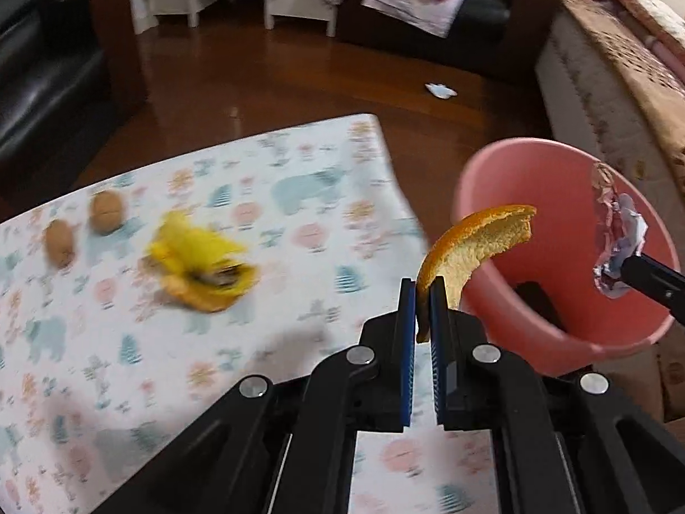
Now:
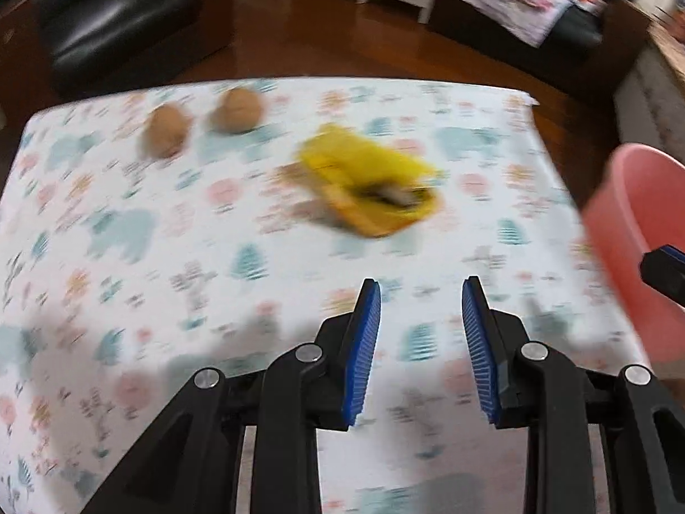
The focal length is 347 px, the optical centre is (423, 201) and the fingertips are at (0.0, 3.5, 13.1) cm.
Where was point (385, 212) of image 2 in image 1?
[212, 291]
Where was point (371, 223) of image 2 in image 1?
[205, 303]
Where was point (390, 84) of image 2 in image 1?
[230, 148]
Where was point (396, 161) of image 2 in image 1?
[203, 248]
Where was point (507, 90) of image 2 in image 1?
[354, 117]
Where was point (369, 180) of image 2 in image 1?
[191, 267]
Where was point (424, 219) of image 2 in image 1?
[252, 288]
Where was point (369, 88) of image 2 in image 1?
[210, 159]
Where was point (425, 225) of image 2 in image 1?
[256, 292]
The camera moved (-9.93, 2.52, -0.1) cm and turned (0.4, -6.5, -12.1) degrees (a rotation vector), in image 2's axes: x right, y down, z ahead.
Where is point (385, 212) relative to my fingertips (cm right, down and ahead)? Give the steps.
Match in image 1: (212, 291)
Lens distortion: too large to triangulate
Estimated depth: about 19.9 cm
Right of the camera = (x - centre x) * depth / focal length = (385 - 423) * 19.9 / 347 = -2.2 cm
Down from the camera = (y - centre y) * depth / focal length = (212 - 201) * 19.9 / 347 = 0.6 cm
From the fingertips = (right, down, depth) - fingertips = (-2.2, 0.6, 19.9) - (0.0, 3.5, 13.1) = (-2.2, -2.9, 6.8) cm
If I closed now, would that point be between the fingertips? no
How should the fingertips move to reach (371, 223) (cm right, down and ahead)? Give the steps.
Match in image 1: (205, 303)
Lens distortion: too large to triangulate
Estimated depth: about 20.1 cm
Right of the camera = (x - centre x) * depth / focal length = (371 - 423) * 20.1 / 347 = -3.0 cm
Down from the camera = (y - centre y) * depth / focal length = (223 - 201) * 20.1 / 347 = 1.3 cm
From the fingertips = (right, down, depth) - fingertips = (-3.0, 1.3, 20.1) - (0.0, 3.5, 13.1) = (-3.0, -2.2, 7.0) cm
If I closed now, would that point be between the fingertips? no
